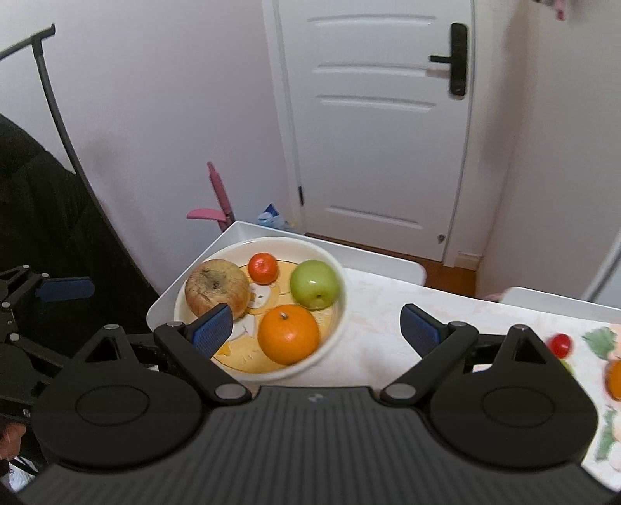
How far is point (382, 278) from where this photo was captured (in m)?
0.351

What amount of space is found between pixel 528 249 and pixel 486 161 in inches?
18.79

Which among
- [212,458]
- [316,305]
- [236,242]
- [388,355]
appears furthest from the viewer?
[236,242]

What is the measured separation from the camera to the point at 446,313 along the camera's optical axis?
0.994 feet

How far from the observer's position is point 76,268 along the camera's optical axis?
40.7cm

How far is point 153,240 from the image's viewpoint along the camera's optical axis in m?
0.781

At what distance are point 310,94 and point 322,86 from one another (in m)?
0.069

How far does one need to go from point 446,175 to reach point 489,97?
38.2 cm

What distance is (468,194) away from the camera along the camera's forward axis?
1084mm

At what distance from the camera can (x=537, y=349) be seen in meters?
0.064

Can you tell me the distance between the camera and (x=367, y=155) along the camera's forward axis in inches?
46.94

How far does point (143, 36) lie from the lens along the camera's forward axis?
53.6 cm

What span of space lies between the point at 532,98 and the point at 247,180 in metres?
1.110

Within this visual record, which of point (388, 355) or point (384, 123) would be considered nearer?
point (388, 355)

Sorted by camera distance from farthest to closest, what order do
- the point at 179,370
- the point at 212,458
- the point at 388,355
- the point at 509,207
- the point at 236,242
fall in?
the point at 509,207, the point at 236,242, the point at 388,355, the point at 179,370, the point at 212,458

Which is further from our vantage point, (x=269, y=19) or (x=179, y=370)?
(x=269, y=19)

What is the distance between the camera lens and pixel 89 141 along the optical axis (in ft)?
1.687

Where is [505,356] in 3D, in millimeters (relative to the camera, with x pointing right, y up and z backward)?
(55, -33, -65)

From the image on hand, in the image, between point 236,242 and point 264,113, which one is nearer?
point 236,242

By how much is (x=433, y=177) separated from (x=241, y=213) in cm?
81.7

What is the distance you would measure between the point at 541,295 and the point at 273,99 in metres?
1.232

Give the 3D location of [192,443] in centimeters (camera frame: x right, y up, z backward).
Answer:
(-2.2, -3.7, -3.9)

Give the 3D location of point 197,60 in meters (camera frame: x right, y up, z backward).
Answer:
(-0.374, 0.575, -0.743)
